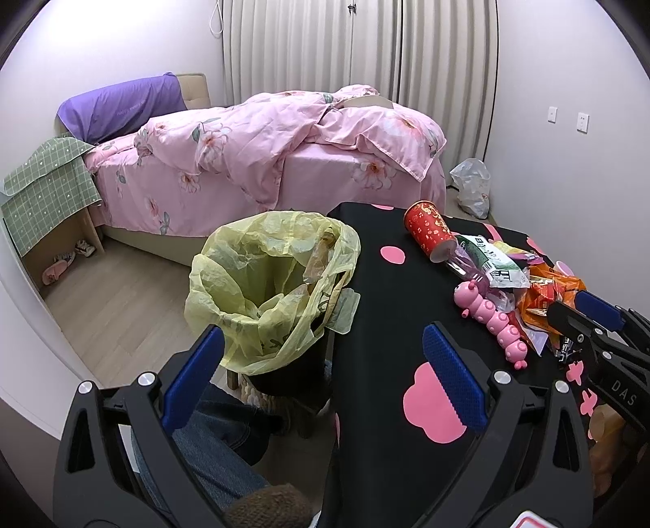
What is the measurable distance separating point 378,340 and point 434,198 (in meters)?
0.505

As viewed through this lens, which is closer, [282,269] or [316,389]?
[282,269]

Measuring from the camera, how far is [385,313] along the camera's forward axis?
0.278 meters

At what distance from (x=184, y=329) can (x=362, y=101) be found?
1.009m

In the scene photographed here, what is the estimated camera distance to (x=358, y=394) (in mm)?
202

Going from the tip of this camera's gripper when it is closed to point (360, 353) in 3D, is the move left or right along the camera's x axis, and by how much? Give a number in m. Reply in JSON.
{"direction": "right", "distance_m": 0.039}

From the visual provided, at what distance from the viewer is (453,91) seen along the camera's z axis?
1.617 metres

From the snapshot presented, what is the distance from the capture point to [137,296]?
915 millimetres

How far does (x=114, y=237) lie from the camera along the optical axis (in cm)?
116.6

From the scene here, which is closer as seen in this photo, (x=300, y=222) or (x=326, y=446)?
(x=300, y=222)

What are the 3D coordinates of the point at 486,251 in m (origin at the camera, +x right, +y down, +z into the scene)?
(0.275, -0.014, 0.351)

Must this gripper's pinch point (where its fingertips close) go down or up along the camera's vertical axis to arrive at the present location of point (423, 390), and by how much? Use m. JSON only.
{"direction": "down", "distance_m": 0.091}

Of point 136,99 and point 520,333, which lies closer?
point 520,333

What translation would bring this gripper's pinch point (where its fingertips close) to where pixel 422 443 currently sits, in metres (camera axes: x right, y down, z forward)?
(0.086, 0.123, 0.027)

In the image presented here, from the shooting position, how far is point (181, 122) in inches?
24.41

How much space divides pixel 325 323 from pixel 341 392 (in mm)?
91

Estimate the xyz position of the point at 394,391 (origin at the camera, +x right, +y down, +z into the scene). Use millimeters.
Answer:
(67, 122, 201)

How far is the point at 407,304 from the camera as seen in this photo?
29.2 cm

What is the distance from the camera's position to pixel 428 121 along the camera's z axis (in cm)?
76.3

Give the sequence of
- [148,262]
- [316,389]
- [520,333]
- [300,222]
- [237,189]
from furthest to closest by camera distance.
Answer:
1. [148,262]
2. [237,189]
3. [316,389]
4. [300,222]
5. [520,333]

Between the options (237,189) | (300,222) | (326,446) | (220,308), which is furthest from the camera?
(237,189)

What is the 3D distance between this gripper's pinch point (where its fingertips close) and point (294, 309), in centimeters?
15.9

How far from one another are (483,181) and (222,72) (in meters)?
2.855

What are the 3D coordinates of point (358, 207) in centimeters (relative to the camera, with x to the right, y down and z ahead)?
(7.2, -10.5, 49.2)

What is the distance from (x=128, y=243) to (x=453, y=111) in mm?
2686

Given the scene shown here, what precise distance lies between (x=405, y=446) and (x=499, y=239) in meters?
0.502

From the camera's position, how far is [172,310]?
0.881m
